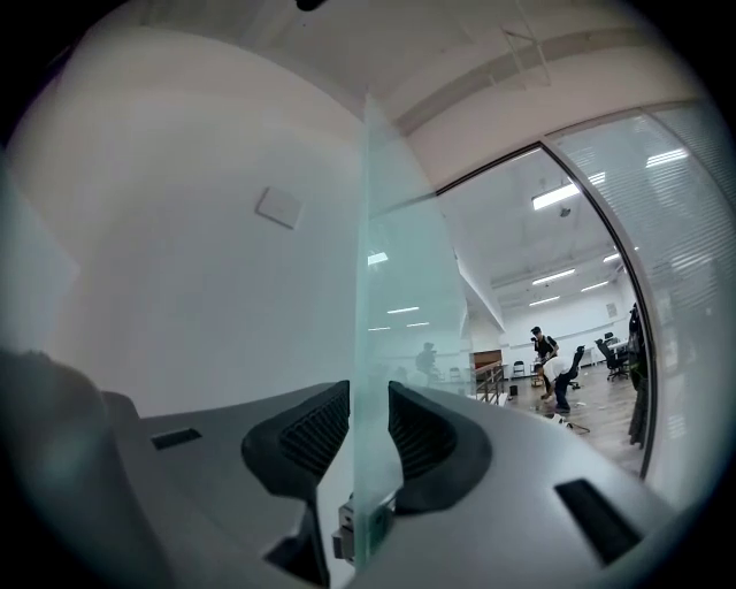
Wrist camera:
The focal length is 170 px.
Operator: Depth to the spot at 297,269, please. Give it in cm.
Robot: 33.5 cm.
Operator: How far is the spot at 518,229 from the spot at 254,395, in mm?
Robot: 4468 mm.
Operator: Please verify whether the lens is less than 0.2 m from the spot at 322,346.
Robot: No.
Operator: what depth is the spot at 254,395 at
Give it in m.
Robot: 0.225 m.
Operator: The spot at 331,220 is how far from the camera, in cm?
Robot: 43.3 cm.
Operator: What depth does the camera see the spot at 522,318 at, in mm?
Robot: 4528 mm.
